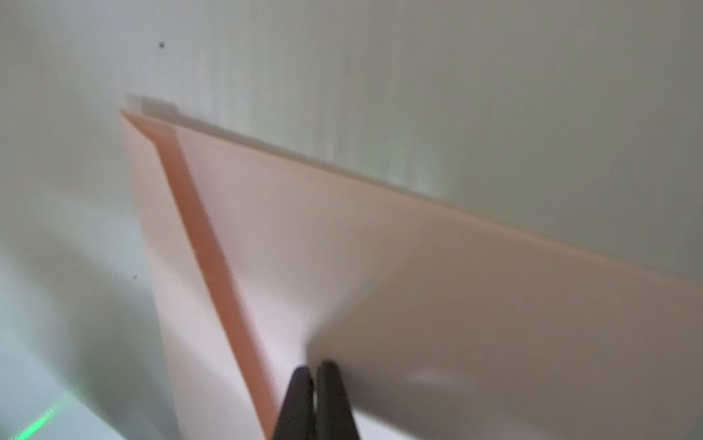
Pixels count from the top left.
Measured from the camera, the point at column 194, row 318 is 11.4 cm away.
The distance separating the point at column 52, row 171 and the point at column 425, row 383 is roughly 10.5 cm.
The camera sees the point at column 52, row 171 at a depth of 10.8 cm.
